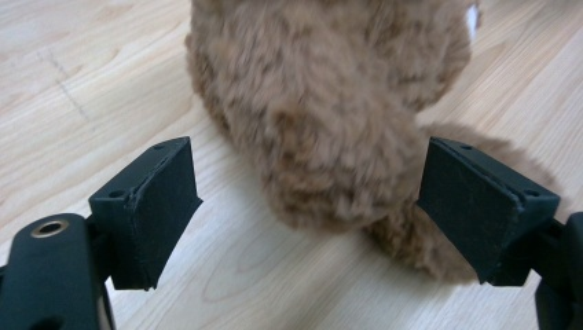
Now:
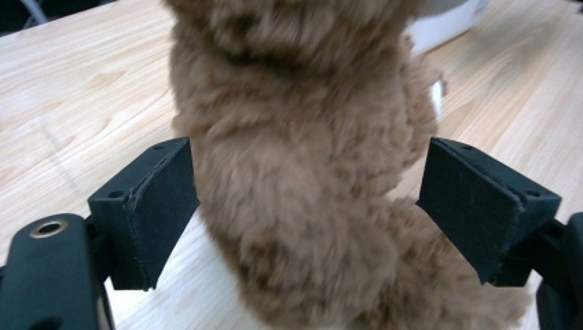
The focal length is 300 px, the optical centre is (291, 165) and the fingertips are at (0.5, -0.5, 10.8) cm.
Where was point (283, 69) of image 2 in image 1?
out of view
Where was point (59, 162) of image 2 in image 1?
[68, 90]
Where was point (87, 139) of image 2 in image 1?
[95, 68]
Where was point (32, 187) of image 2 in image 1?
[40, 112]
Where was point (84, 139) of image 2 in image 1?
[93, 68]
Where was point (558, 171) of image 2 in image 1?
out of view
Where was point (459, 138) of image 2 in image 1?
[490, 78]
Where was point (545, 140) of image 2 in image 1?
[581, 84]
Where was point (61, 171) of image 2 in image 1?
[70, 97]
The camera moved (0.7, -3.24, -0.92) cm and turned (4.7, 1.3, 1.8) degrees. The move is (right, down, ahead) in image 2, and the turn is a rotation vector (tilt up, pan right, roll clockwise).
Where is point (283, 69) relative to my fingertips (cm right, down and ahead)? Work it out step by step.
In image 1: out of view, so can't triangulate
Depth ≈ 11.6 cm
Right of the camera = (x - centre x) * depth / focal length = (283 - 291) * 11.6 / 300 = -0.3 cm
Down from the camera = (y - centre y) * depth / focal length = (69 - 165) * 11.6 / 300 = -3.7 cm
Offset = (right, down, depth) - fingertips = (-0.3, -3.7, 11.6) - (0.5, -0.5, 10.8) = (-0.8, -3.2, 0.8) cm
Is that point where the fingertips would close? no
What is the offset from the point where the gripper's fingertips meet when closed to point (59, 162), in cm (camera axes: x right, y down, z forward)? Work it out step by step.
In image 1: (68, 90)
Lens distortion: small
Corrected for the turn = (68, 90) rotated by (-4.7, -1.3, -1.8) degrees = (59, 122)
Shift in y = 122 - 162 = -40 px
Pixels from centre = 122 - 165 = -43 px
Depth = (focal length * move down - pixels from centre * move ahead) / shift = (300 * (-3.24) - (-43) * (-0.92)) / (-40) = (-972 - 39.56) / (-40) = -1011.56 / (-40) = 25.3 cm
Right of the camera ≈ -19.9 cm
Down from the camera ≈ -0.2 cm
Offset = (right, down, depth) - fingertips = (-19.9, -0.2, 25.3) - (0.5, -0.5, 10.8) = (-20.4, 0.3, 14.5) cm
Is that point where the fingertips would close? no
